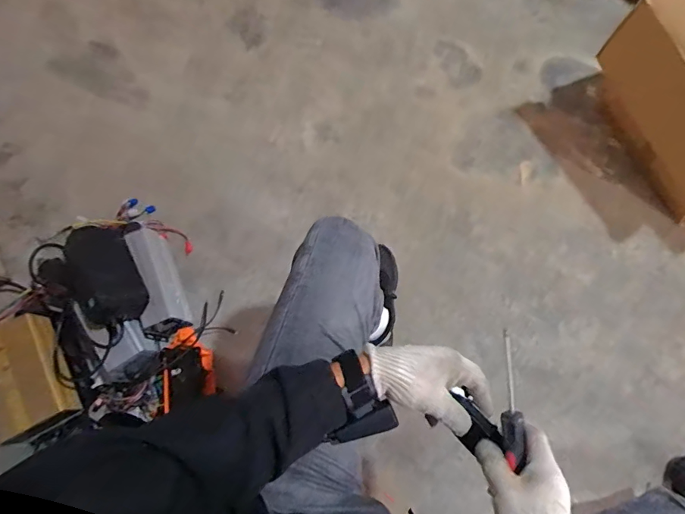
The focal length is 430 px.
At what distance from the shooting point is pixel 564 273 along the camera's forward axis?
1.009 metres

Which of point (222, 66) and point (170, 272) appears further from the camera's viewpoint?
point (222, 66)

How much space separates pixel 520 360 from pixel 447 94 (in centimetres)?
72.0

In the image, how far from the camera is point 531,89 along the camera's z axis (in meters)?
1.141

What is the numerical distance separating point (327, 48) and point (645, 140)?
847 mm

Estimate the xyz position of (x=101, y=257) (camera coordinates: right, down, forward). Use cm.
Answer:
(-51.1, 0.1, 99.3)

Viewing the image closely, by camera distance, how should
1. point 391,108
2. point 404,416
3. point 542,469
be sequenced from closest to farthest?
1. point 542,469
2. point 404,416
3. point 391,108

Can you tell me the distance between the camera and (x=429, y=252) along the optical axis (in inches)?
41.62

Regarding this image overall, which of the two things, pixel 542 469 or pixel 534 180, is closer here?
pixel 542 469

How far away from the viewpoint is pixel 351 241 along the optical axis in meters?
0.546

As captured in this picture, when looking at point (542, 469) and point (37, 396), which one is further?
point (37, 396)

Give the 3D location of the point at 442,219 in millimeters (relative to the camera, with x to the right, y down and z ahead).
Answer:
(253, -94, 1069)

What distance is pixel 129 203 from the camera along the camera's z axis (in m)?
1.194

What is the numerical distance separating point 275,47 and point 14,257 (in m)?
0.880

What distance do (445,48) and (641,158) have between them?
0.594 m

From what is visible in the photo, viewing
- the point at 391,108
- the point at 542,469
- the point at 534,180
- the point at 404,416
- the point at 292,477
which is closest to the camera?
the point at 542,469

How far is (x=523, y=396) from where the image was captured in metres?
0.939

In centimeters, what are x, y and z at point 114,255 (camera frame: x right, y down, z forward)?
(-48.1, -0.2, 98.6)

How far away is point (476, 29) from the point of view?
1.202 m

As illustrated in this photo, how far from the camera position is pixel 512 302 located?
1004mm

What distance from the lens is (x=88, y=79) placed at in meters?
1.305

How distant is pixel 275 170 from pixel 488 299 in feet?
2.086

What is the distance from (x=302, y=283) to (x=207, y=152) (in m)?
0.826
